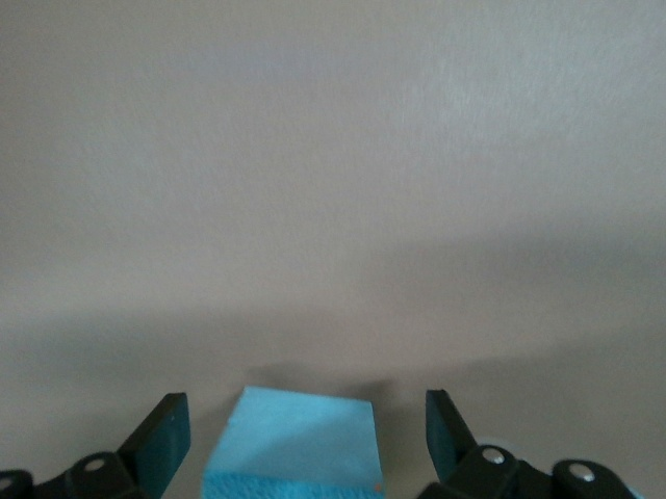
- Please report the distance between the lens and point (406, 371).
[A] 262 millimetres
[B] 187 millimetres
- B
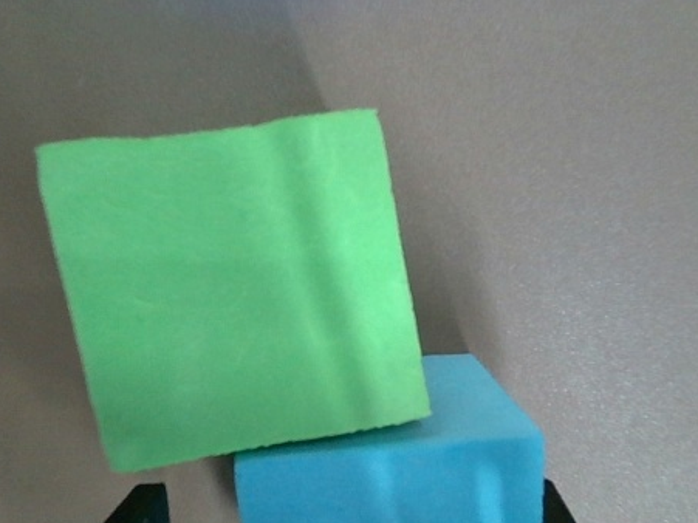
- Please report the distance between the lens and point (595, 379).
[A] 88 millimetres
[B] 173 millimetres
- B
